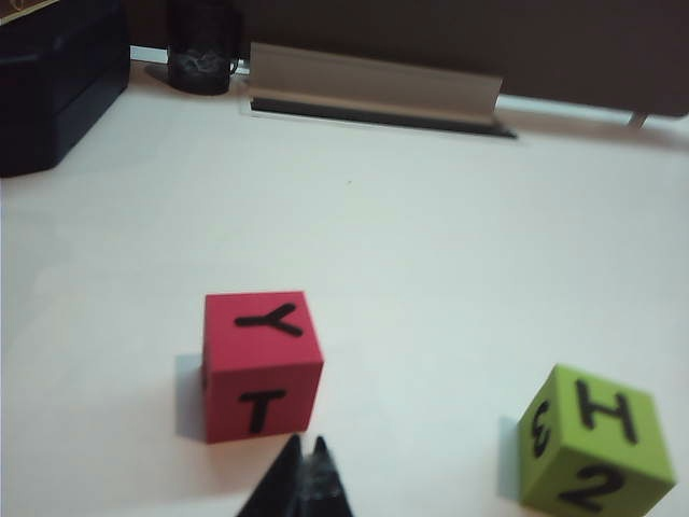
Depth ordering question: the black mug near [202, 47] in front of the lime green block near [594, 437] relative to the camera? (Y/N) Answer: N
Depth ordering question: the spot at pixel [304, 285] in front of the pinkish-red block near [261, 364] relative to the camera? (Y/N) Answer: N
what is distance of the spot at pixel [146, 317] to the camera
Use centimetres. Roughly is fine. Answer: 29 centimetres
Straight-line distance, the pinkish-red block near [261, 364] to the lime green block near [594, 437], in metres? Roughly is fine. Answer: 0.15 metres
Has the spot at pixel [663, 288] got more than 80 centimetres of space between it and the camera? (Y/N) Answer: N
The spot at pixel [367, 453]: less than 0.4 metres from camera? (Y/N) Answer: Y
